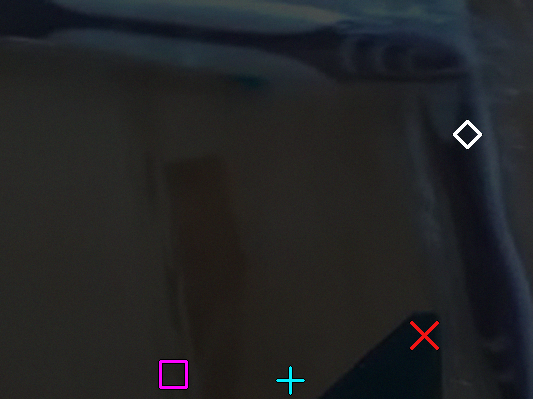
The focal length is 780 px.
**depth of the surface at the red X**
9.2cm

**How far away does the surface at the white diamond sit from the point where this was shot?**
14.0cm

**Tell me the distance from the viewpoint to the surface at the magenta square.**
15.5cm

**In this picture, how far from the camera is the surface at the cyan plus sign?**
14.7cm

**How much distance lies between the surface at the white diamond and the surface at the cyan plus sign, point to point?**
5.6cm

